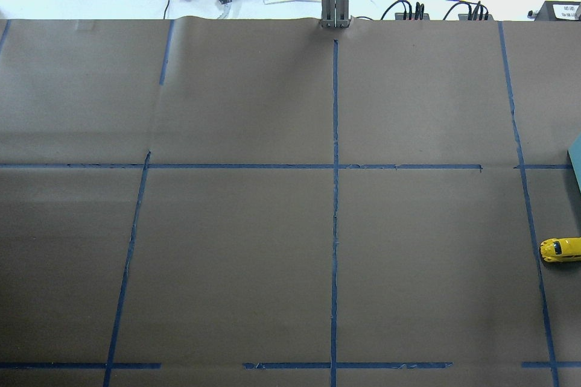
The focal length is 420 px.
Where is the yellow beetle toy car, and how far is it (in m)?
(580, 248), 0.798 m
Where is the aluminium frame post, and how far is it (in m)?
(335, 13), 0.993 m
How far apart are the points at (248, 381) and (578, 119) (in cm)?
88.0
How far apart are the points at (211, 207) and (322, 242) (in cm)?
24.0
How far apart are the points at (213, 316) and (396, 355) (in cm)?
34.6
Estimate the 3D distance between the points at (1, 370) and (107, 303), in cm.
20.0
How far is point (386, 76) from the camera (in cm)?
98.3
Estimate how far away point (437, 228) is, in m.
0.852
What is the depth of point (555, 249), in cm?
79.9
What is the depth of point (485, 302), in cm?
79.9
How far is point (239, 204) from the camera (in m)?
0.865
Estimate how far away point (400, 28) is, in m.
1.031
